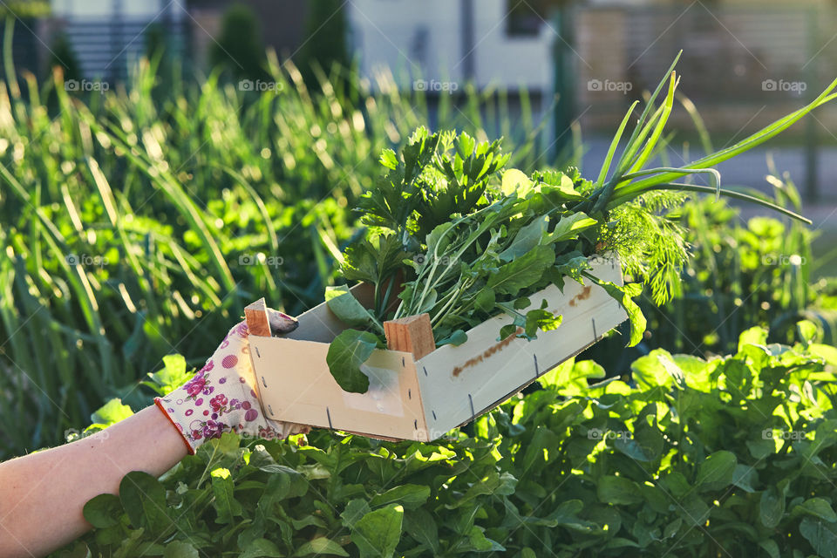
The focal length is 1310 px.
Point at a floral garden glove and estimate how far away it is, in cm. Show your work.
Location: (226, 394)
Edge pixels: (186, 441), (292, 319)
Span in the image = sqrt((292 - 186)^2 + (441 - 319)^2) = 162 px
Actual span: about 16.1 cm
Depth = focal length * actual span / span in the image = 1310 * 16.1 / 162 = 130.2 cm
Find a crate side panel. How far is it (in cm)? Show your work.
Location: (512, 356)
Edge pixels: (425, 406), (620, 282)
Span in the image = sqrt((620 - 425)^2 + (406 - 282)^2) = 231 px
Actual span: about 21.9 cm
Depth = focal length * actual span / span in the image = 1310 * 21.9 / 231 = 124.2 cm
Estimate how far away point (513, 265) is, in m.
1.20
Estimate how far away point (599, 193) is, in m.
1.31
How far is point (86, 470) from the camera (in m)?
1.25
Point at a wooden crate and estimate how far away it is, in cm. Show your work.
Location: (419, 373)
Edge pixels: (260, 397), (626, 318)
Span in the image = sqrt((626 - 260)^2 + (397 - 318)^2) = 374 px
Actual span: about 35.1 cm
Depth = focal length * actual span / span in the image = 1310 * 35.1 / 374 = 122.9 cm
